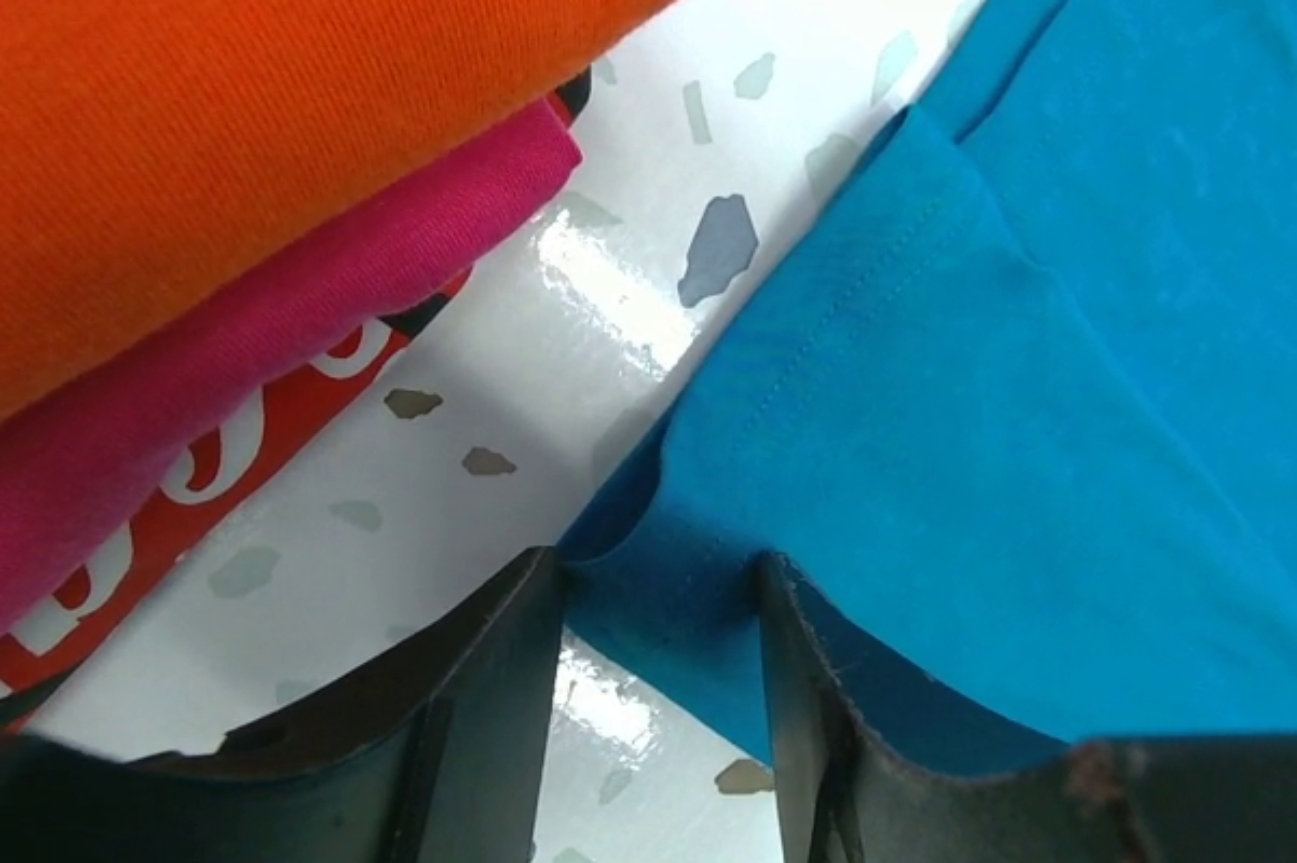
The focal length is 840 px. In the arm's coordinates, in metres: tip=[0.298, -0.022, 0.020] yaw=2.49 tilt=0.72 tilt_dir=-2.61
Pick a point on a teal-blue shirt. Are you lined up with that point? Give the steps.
Teal-blue shirt: at (1036, 382)
Going straight down, the gripper lands at: (646, 557)
Error right in the image ≈ 0.088 m
Error up in the image ≈ 0.030 m
Image right, in the arm's axes = (cos(yaw), sin(yaw)) = (cos(2.49), sin(2.49)) = (-0.795, 0.606)
Image up, in the arm's axes = (-sin(yaw), cos(yaw)) = (-0.606, -0.795)
Move = error right × image right + error up × image up = 0.088 × (-0.795, 0.606) + 0.030 × (-0.606, -0.795) = (-0.088, 0.029) m
New position = tip + move = (0.298, -0.022) + (-0.088, 0.029) = (0.210, 0.007) m
Length of the move = √((-0.088)² + 0.029²) = 0.093 m
Lined up (within 0.02 m)? 0.093 ≥ 0.02, so no
